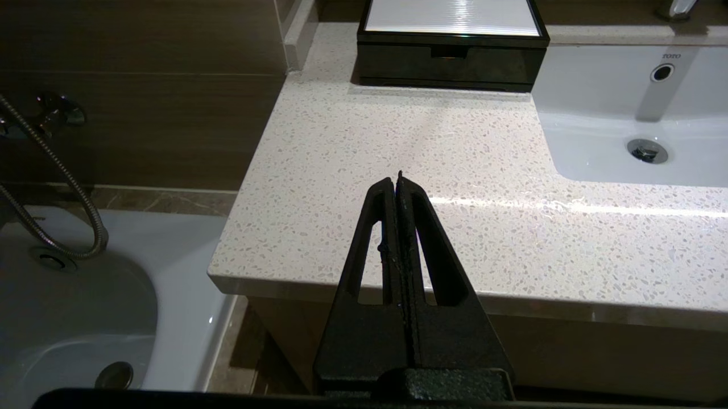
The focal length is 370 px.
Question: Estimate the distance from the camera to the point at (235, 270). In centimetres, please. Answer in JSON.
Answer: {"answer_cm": 31.2}

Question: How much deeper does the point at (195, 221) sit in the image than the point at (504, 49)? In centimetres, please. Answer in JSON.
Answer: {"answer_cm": 22.6}

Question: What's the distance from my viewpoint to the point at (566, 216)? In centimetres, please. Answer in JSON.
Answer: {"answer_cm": 33.3}

